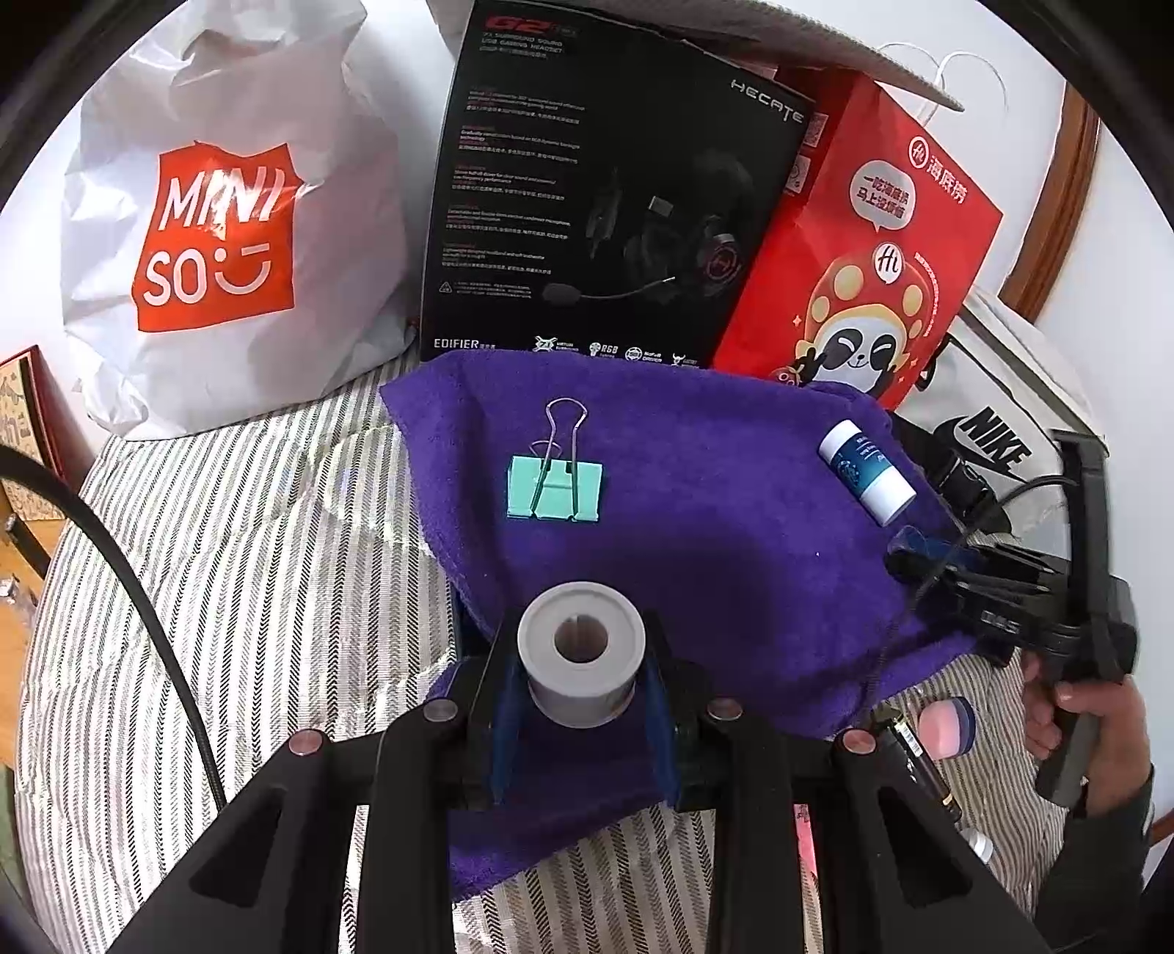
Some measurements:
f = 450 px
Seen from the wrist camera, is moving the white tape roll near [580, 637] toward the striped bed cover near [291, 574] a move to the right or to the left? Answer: left
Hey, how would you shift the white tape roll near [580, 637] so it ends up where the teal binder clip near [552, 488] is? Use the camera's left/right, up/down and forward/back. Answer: left 0.013 meters, up 0.040 meters and forward 0.094 meters
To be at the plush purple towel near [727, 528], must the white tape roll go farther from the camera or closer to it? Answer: farther
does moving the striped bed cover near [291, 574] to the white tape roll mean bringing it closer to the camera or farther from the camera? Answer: closer
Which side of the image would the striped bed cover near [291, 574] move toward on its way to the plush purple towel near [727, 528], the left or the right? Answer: right
